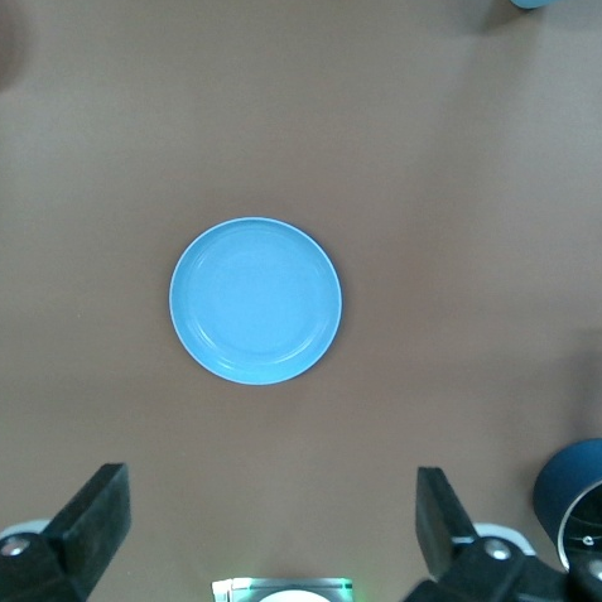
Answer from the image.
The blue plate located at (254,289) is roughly 7.9 in across.
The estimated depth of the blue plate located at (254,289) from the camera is 22.9 in.
